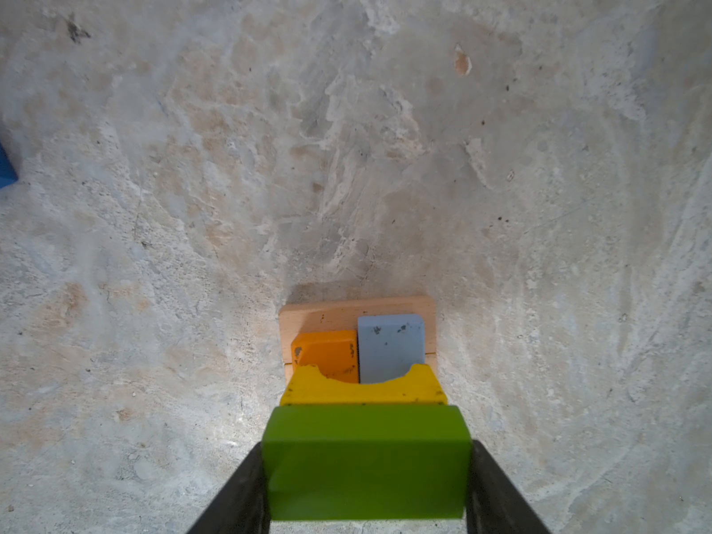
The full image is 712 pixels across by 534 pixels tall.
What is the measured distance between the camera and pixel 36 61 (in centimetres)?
14.9

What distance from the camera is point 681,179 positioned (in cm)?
14.7

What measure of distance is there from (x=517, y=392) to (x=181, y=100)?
22.0 cm

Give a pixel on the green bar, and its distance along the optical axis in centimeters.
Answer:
(365, 467), 8.3 centimeters

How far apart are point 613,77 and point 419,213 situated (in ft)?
0.36

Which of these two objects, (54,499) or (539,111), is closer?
(539,111)

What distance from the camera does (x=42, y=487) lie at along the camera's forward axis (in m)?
0.17

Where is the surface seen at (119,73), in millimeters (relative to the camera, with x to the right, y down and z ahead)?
(-108, -83, 148)

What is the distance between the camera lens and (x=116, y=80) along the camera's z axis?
0.15 m

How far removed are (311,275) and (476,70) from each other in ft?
0.40

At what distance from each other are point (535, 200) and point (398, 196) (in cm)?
7.0

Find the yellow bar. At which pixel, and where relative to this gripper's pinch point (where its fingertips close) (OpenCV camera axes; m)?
(363, 392), offset (0.000, -0.014, 0.015)

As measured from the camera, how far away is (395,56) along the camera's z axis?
0.477ft

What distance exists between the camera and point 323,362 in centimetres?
13.0

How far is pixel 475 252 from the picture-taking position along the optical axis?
15.3 cm

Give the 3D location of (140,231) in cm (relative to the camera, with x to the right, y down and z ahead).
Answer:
(-10.6, -1.6, 15.5)

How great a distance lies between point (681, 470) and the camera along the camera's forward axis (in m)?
0.16

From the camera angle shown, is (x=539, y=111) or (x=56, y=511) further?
(x=56, y=511)
